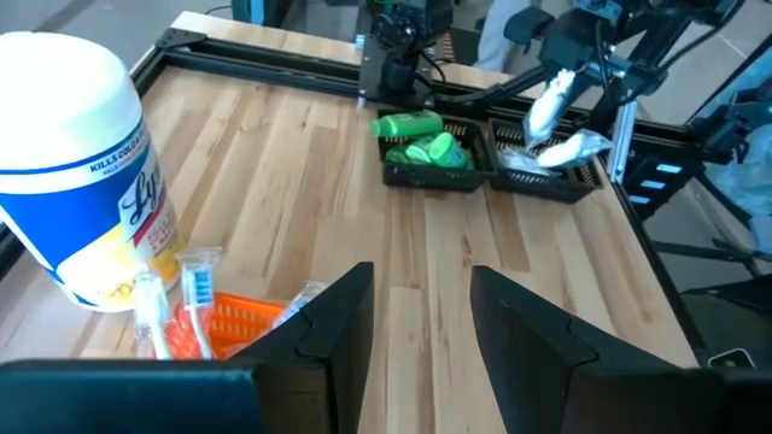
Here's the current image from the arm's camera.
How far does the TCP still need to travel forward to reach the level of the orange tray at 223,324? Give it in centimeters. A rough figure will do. Roughly 19 cm
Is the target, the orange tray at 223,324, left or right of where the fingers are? Left
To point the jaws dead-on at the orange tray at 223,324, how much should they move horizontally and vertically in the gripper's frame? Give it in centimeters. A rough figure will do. Left by 15 cm / down by 15 cm
